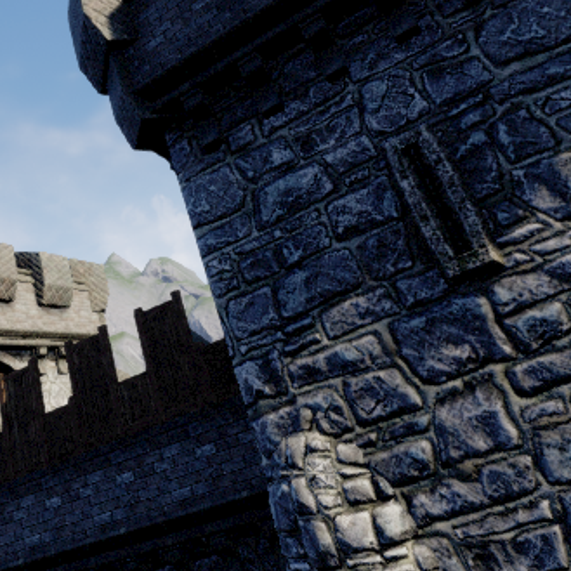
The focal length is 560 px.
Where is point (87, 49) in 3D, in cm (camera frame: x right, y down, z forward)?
(-329, -394, 843)

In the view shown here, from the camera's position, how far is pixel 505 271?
6367mm

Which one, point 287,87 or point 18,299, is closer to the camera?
point 287,87

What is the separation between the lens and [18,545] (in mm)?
11956

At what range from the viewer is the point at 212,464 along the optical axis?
34.5 feet

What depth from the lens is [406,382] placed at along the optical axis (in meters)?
6.65

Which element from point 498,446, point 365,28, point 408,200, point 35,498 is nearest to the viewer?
point 498,446

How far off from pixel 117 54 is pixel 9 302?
11250mm

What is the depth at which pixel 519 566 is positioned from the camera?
613 centimetres

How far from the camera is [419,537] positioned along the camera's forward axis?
21.3 feet

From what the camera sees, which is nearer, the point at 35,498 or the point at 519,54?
the point at 519,54

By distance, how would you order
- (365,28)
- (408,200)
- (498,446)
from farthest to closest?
(365,28)
(408,200)
(498,446)

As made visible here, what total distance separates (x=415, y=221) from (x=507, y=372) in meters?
1.84

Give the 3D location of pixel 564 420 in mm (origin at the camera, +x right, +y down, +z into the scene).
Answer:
(2680, 1235, 6080)

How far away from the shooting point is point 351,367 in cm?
689

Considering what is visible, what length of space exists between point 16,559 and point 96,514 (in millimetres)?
2279

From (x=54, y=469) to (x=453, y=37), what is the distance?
11.0 m

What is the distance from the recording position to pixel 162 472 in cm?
1087

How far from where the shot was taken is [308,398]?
7048mm

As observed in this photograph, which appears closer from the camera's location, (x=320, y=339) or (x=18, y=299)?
(x=320, y=339)

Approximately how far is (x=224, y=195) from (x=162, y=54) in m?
2.43

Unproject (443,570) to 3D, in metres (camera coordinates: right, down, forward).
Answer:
(1.53, 2.77, 6.38)

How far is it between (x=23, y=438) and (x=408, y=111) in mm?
10255
